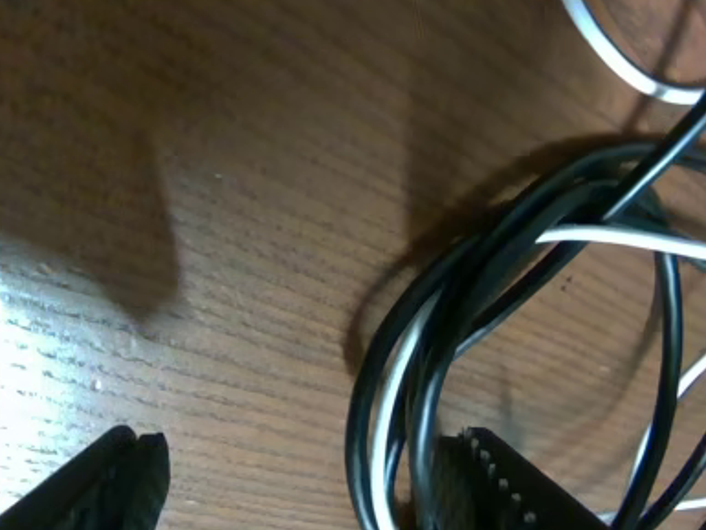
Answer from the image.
Operator: how far is the surface at column 376, row 180 from the surface at column 103, row 393 in real life
Robot: Approximately 67 mm.
Operator: Could you check which is nearer to the camera, the surface at column 321, row 441 or the surface at column 237, row 121?
Robot: The surface at column 237, row 121.
Operator: Camera distance of the surface at column 376, row 180?
Robot: Approximately 114 mm.
